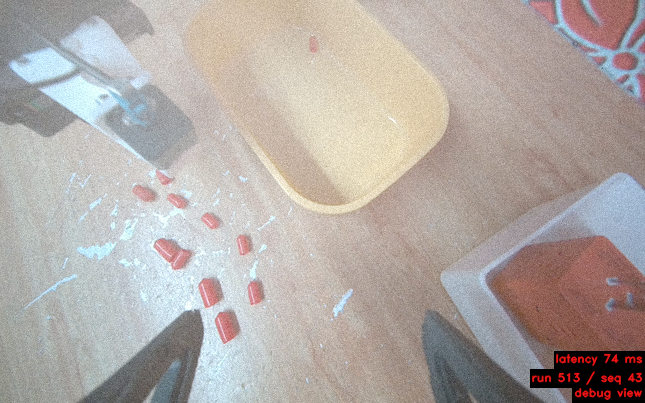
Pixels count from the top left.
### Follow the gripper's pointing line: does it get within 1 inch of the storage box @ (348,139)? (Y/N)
N

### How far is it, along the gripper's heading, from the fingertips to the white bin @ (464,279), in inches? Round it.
about 3 inches

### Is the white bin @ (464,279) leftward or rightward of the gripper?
right

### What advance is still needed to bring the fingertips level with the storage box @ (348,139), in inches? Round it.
about 8 inches

